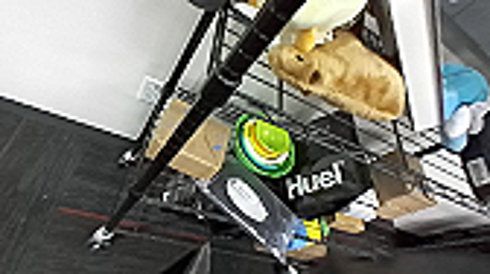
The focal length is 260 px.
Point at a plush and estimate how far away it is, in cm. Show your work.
Pixel: (339, 71)
Endpoints: (281, 45), (403, 93)
Apparent size = sqrt((403 - 281)^2 + (93 - 45)^2) = 131 px
Physical size ≈ 16.7 cm
Depth = focal length * physical size / apparent size = 260 * 16.7 / 131 = 33.1 cm
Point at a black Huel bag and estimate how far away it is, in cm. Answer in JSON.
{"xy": [328, 182], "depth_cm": 70.2}
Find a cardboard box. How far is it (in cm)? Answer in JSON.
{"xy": [196, 158], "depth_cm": 59.7}
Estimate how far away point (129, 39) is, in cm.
68.6
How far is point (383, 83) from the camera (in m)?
0.324
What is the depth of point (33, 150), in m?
0.998
